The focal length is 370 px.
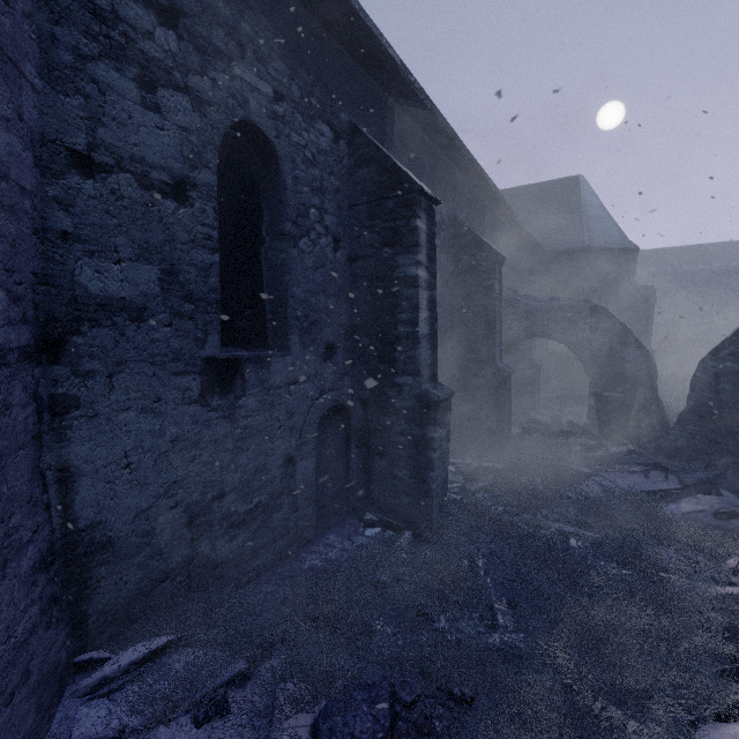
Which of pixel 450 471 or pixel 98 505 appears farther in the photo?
pixel 450 471

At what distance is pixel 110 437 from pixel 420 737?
3282 mm

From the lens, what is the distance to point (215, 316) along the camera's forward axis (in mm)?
3934

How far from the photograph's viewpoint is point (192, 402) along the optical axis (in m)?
3.77

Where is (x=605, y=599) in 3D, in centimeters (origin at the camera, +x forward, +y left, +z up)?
(379, -242, -236)

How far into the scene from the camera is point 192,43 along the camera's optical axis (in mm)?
3566

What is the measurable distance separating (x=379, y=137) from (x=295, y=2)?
2.10 m

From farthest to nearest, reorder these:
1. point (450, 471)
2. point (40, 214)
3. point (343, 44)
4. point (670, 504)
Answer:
point (450, 471), point (670, 504), point (343, 44), point (40, 214)

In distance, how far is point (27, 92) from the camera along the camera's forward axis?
254 centimetres

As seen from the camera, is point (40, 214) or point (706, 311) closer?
point (40, 214)

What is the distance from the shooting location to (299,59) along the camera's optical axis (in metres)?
4.71

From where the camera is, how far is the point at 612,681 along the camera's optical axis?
9.84 ft

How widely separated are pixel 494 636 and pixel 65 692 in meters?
3.62

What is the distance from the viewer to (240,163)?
4449mm

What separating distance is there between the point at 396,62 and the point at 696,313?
3433cm

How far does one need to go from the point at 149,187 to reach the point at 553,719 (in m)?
5.38

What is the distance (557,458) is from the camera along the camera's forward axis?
8258mm

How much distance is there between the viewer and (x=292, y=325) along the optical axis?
16.0ft

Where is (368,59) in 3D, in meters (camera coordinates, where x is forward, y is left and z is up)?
(5.51, 0.01, 4.62)

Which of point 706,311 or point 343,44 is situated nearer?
point 343,44

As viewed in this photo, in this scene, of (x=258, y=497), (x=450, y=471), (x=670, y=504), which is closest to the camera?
(x=258, y=497)

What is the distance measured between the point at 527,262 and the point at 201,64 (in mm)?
17068

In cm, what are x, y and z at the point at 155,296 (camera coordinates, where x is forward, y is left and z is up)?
(342, 198, 68)
